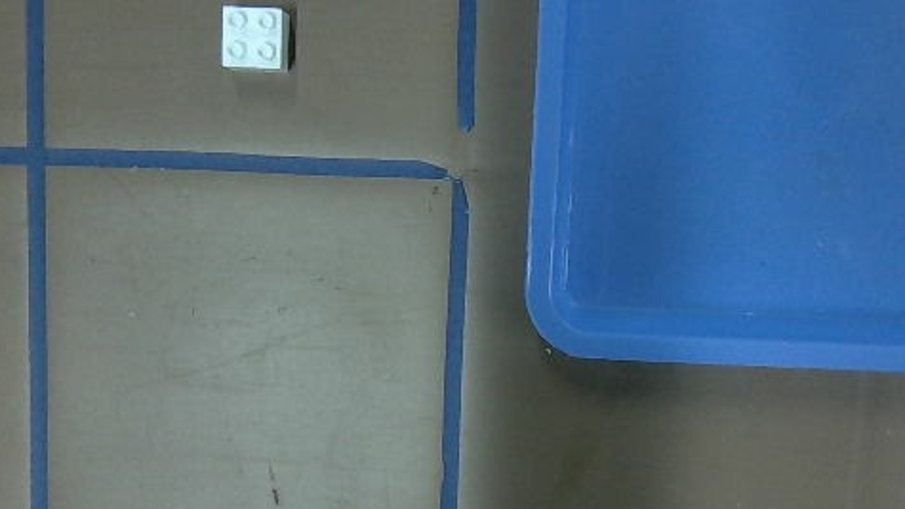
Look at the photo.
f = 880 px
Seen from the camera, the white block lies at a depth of 47.6 cm.
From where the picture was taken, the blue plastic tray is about 50.2 cm away.
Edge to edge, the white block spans 3.6 cm.
